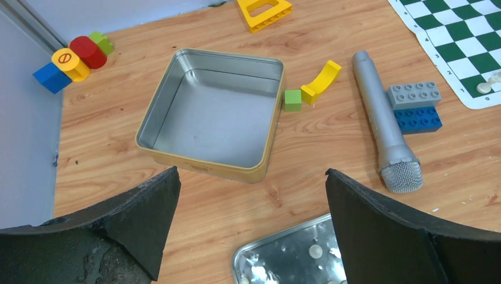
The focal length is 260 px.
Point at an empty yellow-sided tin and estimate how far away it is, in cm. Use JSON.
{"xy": [207, 166], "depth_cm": 33.9}
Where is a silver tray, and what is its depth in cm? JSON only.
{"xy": [272, 244], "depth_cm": 32.5}
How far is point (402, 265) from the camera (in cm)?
7.4
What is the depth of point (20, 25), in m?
0.45
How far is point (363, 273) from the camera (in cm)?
10.0
